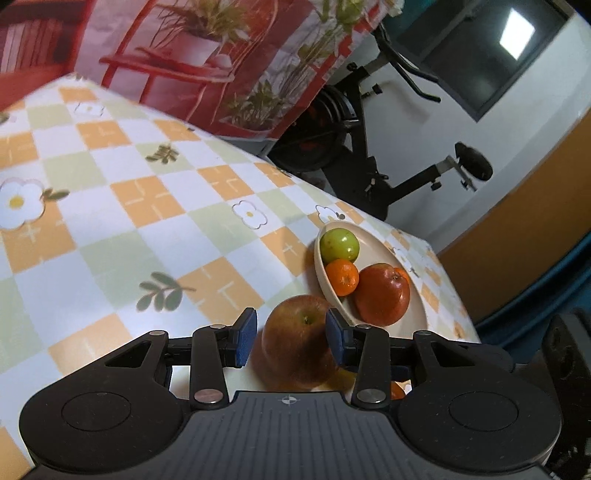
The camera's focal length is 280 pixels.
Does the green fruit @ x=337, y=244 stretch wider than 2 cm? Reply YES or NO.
YES

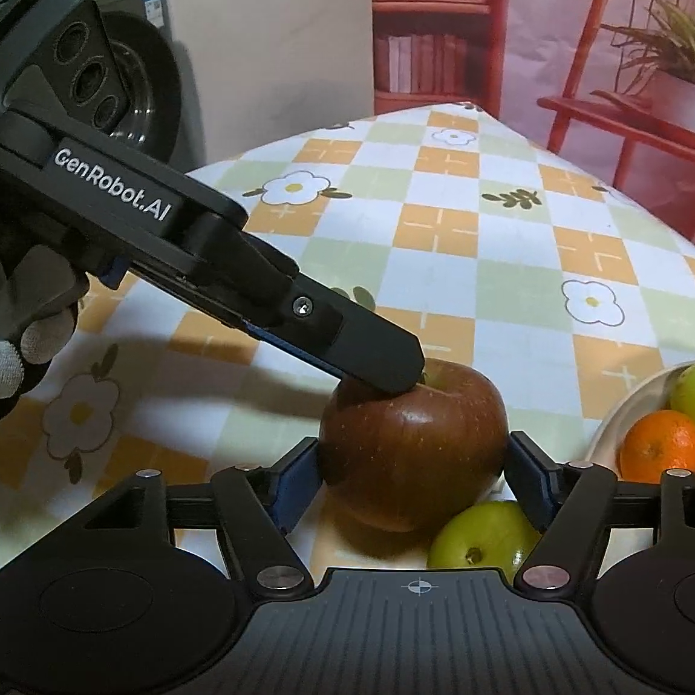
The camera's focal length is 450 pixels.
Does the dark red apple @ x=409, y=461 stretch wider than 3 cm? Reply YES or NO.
YES

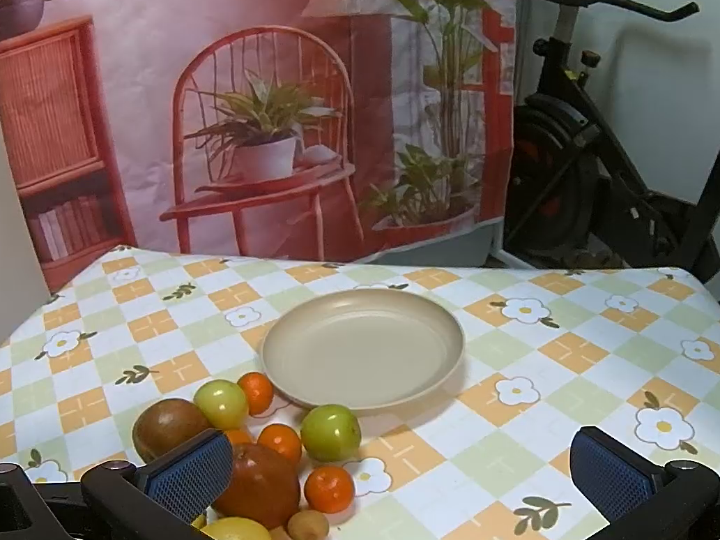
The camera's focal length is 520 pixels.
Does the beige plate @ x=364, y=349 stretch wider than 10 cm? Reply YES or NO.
YES

